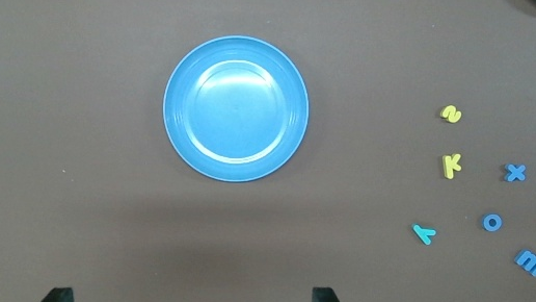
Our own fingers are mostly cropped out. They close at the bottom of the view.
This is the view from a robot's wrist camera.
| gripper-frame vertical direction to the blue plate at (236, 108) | up |
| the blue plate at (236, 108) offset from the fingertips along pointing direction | 16.0 in |
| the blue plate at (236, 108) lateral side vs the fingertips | right |
